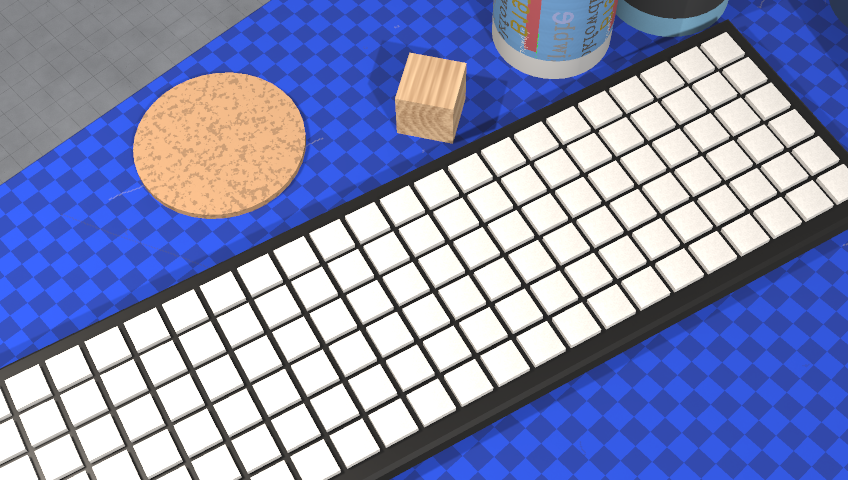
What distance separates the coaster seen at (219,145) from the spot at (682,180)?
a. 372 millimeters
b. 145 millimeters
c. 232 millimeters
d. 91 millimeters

c

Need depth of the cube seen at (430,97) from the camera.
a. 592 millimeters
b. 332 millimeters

a

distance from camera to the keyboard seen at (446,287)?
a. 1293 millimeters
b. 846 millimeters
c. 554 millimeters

c

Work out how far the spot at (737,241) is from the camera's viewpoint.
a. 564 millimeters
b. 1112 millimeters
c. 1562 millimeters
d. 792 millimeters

a

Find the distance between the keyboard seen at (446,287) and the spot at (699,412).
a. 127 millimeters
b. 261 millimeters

a

